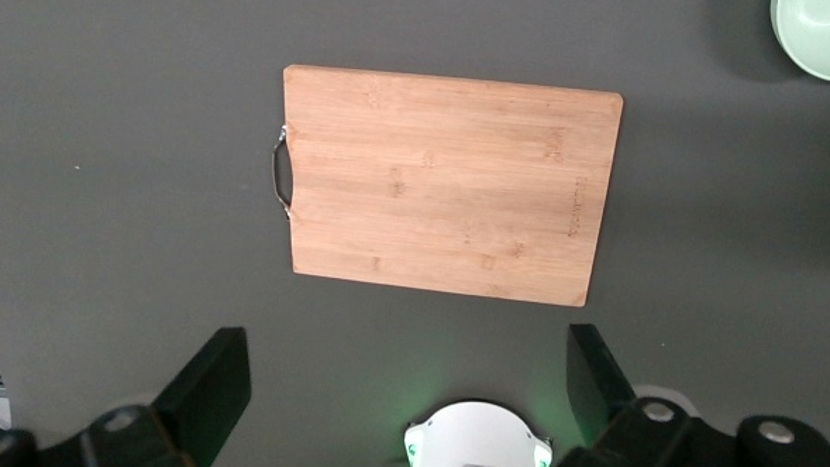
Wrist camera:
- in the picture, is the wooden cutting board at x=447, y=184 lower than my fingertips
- no
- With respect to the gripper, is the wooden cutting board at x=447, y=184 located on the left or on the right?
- right
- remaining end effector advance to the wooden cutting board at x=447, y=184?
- approximately 0.400 m
